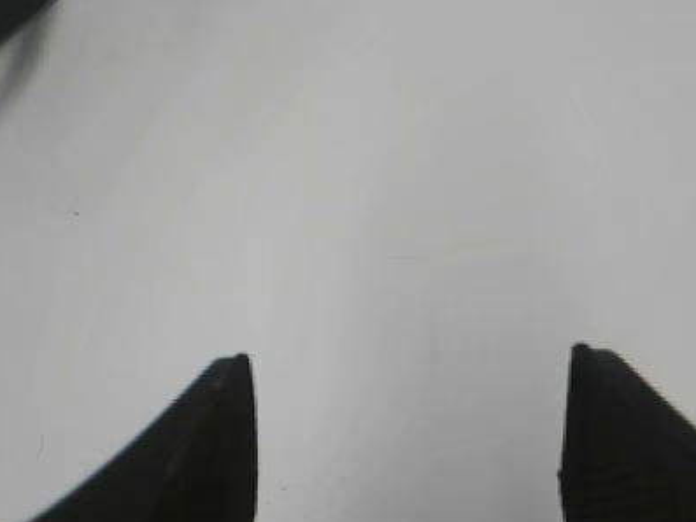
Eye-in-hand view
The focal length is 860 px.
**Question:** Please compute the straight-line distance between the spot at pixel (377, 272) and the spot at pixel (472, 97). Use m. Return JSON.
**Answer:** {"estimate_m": 0.121}

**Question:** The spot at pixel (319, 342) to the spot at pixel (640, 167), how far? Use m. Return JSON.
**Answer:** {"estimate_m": 0.184}

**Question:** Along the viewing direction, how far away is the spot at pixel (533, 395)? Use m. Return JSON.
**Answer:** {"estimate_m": 0.354}

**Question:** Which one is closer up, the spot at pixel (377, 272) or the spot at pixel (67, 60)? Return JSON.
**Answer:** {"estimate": "spot at pixel (377, 272)"}

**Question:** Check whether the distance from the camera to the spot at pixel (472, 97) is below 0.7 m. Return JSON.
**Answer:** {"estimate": true}

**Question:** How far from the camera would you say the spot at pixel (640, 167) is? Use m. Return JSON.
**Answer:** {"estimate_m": 0.419}

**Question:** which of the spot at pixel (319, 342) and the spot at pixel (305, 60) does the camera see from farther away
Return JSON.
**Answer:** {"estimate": "spot at pixel (305, 60)"}

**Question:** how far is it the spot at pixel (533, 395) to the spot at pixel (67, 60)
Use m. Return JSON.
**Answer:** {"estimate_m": 0.298}

